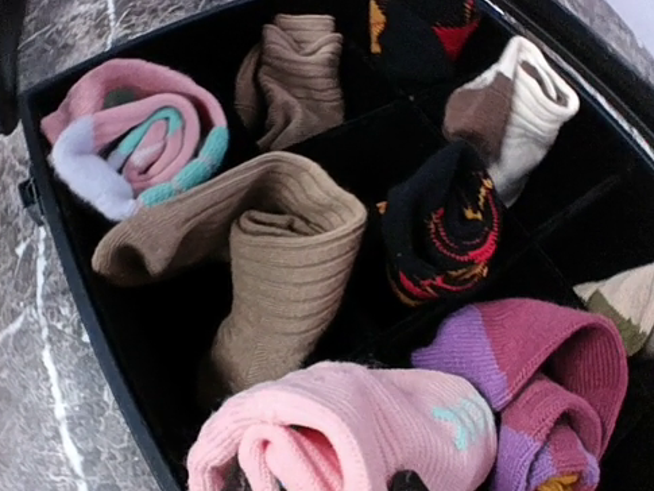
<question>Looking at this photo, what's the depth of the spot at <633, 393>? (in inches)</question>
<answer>5.9 inches</answer>
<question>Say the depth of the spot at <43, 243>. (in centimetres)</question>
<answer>22.3 centimetres</answer>
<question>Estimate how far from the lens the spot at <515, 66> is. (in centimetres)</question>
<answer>18.7 centimetres</answer>
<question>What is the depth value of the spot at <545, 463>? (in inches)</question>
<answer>4.4 inches</answer>
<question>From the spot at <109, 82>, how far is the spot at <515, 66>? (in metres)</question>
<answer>0.174 metres</answer>
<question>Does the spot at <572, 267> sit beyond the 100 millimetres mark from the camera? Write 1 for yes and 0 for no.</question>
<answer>1</answer>
